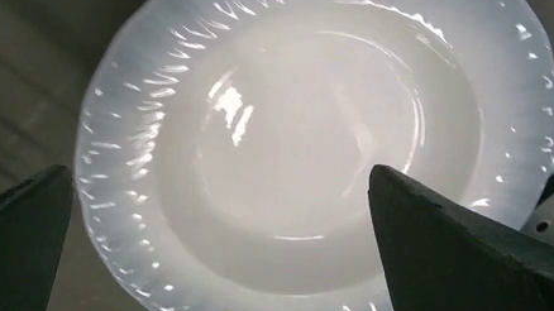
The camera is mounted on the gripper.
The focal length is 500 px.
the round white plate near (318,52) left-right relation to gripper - right
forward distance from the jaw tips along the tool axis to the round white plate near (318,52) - 8.3 cm
